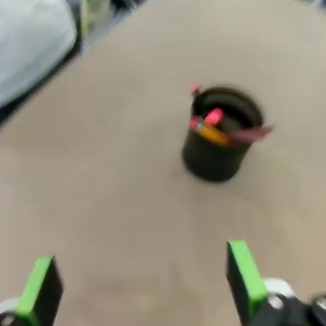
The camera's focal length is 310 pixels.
In this image, the depth of the spot at pixel (x=312, y=155) is roughly 17.0 in.
The range from the camera to the pen holder near (x=221, y=142) is 12.6 in.
The photo places the spot at pixel (x=218, y=89) at a depth of 14.0 in.
The spot at pixel (x=137, y=161) has a depth from the camera of 16.2 in.
The z-distance from the camera to the spot at pixel (x=178, y=185) is 15.7 in.
The Euclidean distance from the spot at pixel (x=178, y=185) to the pen holder near (x=221, y=142) measures 4.0 in.
Seen from the camera, the spot at pixel (x=249, y=125) lies at a depth of 14.2 in.
The camera sees the spot at pixel (x=308, y=133) at a depth of 17.8 in.
